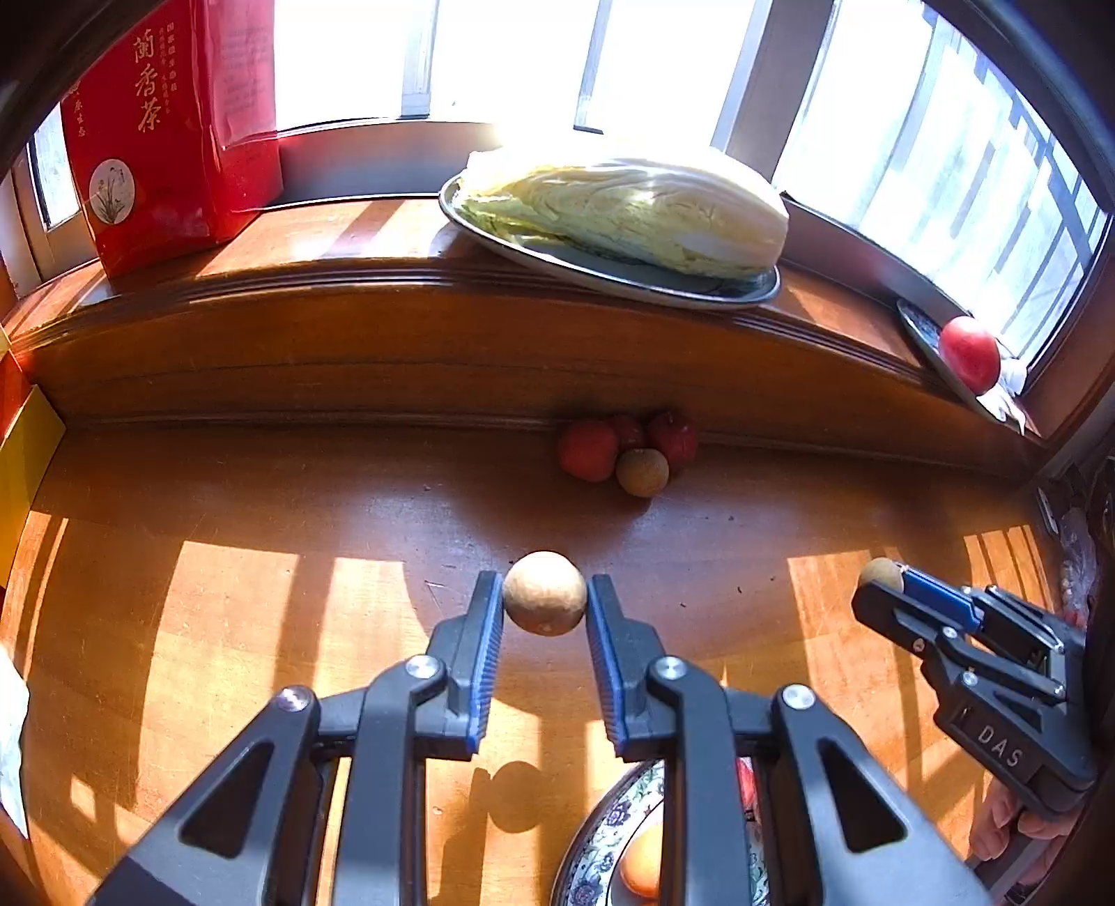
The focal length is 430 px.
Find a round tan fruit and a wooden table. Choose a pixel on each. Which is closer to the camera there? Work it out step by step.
Round tan fruit: pixel (544, 593), depth ~ 10.9 cm
Wooden table: pixel (231, 614), depth ~ 15.6 cm
Compare the depths: 10.9 < 15.6
Closer: round tan fruit
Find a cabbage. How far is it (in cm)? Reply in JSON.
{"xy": [628, 210], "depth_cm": 14.6}
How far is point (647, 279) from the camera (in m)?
0.166
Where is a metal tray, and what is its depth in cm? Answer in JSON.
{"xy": [600, 276], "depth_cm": 13.2}
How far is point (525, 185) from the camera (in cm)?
14.8
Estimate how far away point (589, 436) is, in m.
0.213
